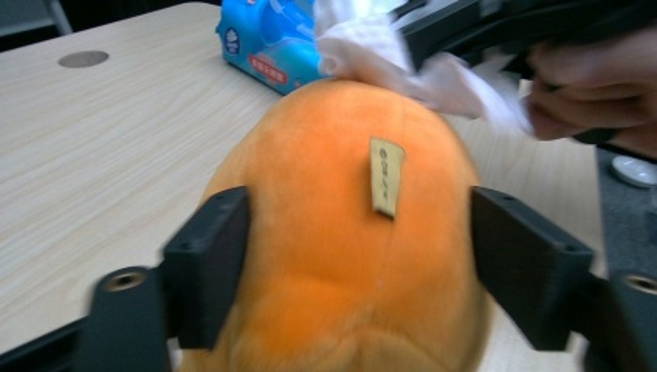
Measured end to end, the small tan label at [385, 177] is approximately 2.0 cm.
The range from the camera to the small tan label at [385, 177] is 8.3 cm.
